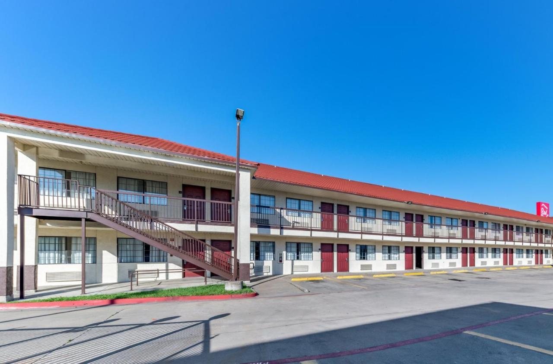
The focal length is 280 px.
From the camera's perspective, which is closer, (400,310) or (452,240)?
(400,310)

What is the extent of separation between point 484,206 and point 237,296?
37.9 metres

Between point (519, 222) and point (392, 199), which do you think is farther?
point (519, 222)

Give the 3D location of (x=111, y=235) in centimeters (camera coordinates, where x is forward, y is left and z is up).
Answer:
(1441, 865, -282)

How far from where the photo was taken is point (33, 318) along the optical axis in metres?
8.01

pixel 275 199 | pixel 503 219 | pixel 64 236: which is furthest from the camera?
pixel 503 219

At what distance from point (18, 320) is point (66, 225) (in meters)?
5.88

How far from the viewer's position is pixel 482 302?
10852mm

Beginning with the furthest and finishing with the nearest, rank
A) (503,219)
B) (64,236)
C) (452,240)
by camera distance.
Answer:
(503,219), (452,240), (64,236)

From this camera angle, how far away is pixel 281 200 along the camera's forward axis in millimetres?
19453

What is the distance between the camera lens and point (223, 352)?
5.50 metres

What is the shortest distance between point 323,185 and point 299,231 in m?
4.80

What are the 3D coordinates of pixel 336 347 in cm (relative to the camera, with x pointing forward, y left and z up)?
(576, -125, -347)

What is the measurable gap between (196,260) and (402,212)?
2029 cm

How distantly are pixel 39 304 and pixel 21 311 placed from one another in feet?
2.07

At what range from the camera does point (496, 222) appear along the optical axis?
3350 centimetres

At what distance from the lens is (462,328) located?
7207 millimetres

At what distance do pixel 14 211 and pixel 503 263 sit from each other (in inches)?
1791

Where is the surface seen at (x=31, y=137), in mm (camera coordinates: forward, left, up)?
(10562, 9413, 1700)

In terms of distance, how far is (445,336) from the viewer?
6551 millimetres

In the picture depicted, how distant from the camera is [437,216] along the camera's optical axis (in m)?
28.1

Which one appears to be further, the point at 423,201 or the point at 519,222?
the point at 519,222

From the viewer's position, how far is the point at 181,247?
13.3 metres
